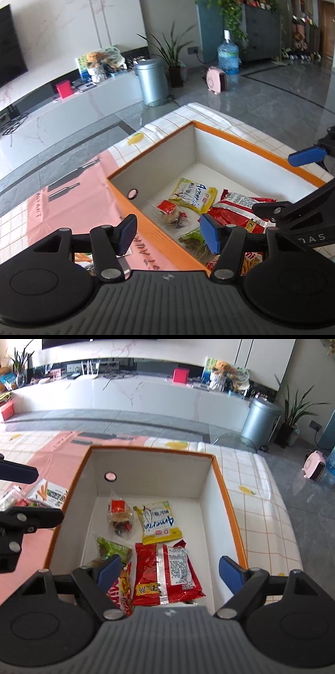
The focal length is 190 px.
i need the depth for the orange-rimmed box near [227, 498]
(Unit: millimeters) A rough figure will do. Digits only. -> 255
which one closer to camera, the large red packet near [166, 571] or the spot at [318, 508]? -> large red packet near [166, 571]
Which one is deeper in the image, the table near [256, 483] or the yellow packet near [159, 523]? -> table
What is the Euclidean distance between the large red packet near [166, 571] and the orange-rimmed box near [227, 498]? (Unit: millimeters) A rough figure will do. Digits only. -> 127
